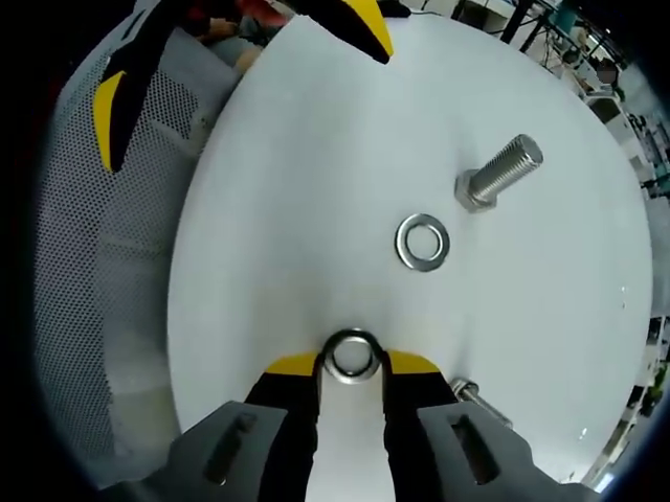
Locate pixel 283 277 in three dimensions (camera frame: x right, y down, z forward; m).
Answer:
(-0.035, 0.013, 0.129)

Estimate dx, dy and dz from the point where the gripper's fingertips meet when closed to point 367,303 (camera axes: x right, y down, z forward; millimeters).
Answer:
(11, -34, 0)

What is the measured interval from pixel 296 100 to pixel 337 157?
0.229 feet

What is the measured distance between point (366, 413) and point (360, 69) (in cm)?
27.6

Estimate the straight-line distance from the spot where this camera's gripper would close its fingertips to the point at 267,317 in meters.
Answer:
0.055

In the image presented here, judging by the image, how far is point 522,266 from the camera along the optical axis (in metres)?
0.126

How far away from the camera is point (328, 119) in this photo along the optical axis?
0.467ft

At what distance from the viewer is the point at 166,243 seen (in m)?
0.135

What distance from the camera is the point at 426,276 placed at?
12.7 centimetres

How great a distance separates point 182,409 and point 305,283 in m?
0.163

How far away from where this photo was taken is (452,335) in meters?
0.122

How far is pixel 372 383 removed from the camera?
0.391 feet

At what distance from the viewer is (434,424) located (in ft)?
0.148

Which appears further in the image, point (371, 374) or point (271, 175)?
point (271, 175)

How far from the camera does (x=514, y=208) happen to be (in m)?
0.132

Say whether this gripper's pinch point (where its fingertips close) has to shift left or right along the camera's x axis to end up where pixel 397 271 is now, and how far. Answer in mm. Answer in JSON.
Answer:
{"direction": "right", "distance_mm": 28}

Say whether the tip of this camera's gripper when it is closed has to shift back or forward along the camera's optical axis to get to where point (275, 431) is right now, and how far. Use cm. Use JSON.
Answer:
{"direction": "back", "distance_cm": 7.7}

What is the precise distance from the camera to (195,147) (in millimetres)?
143

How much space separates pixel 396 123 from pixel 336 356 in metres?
0.164

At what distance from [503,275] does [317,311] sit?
128mm

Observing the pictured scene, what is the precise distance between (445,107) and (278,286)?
0.193 meters

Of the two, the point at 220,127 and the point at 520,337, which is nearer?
the point at 520,337

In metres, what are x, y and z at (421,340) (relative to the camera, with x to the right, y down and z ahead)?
(0.048, 0.052, 0.122)

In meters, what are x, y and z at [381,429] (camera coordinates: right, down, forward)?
(0.026, 0.117, 0.114)
